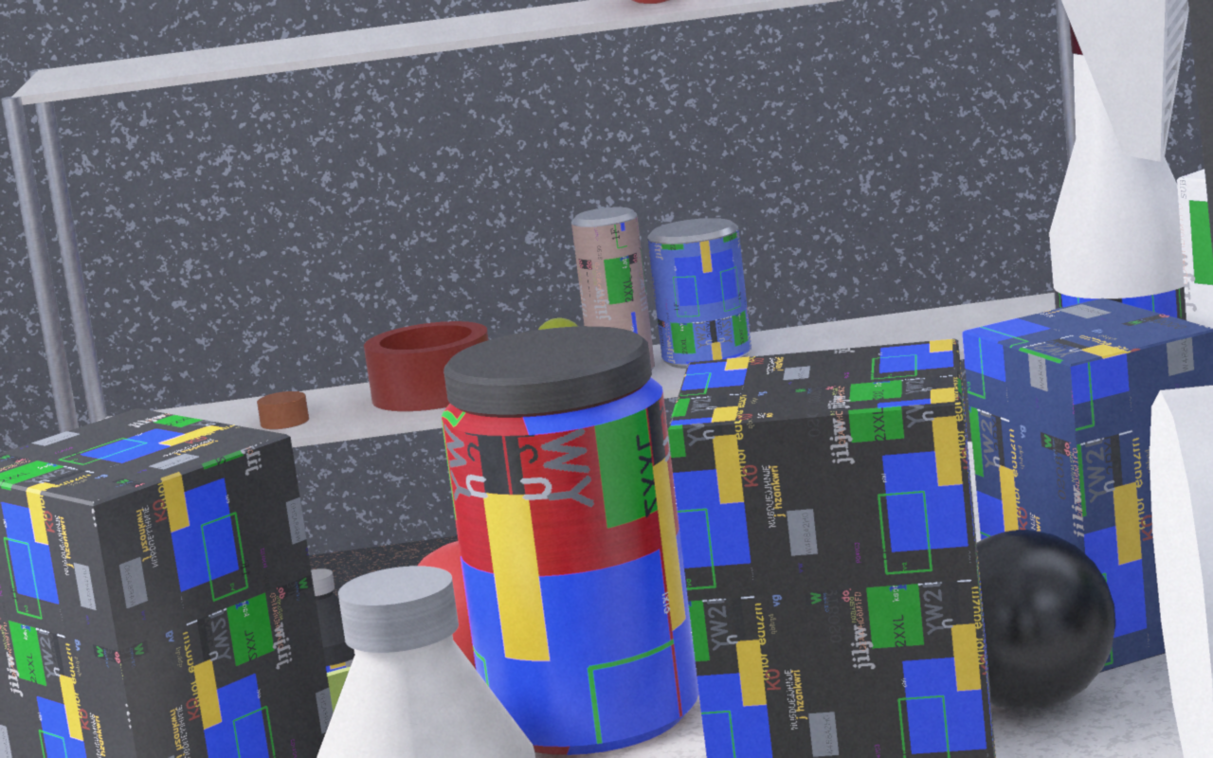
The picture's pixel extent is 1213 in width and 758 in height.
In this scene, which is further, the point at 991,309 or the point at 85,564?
the point at 991,309

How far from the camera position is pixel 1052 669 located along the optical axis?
997mm

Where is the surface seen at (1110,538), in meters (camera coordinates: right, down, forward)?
(0.190, 0.060, 1.046)

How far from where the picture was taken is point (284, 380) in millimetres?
3819

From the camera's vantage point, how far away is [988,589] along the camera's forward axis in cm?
100.0

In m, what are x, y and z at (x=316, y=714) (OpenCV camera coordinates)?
(-0.082, 0.095, 0.788)

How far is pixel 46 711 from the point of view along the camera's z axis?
0.772m

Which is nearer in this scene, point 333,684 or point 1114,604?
point 333,684

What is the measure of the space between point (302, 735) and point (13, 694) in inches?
3.24

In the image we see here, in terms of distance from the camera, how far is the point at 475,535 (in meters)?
1.029

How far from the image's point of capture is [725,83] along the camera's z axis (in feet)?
12.323

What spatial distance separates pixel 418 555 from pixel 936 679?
3135mm

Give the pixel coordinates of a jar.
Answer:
(570,536)

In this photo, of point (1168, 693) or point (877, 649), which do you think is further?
point (1168, 693)

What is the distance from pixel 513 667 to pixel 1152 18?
14.05 inches

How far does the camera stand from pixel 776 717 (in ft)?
2.353

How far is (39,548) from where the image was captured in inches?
29.58

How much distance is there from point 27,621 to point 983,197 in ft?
10.307
